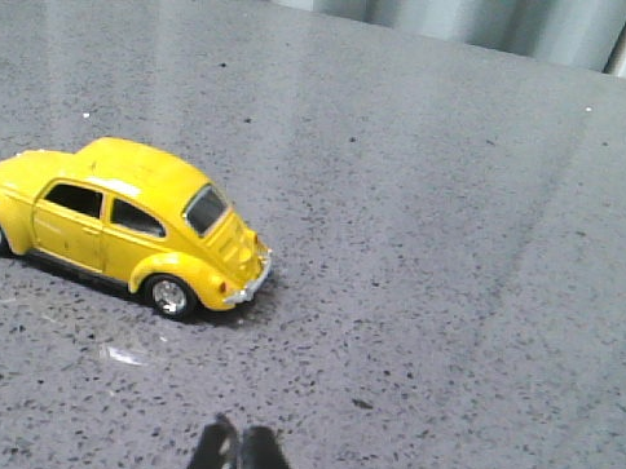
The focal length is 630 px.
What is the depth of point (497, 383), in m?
0.208
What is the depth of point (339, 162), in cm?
33.0
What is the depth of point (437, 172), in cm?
33.8
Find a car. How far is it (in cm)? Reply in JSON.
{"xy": [117, 209], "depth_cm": 20.0}
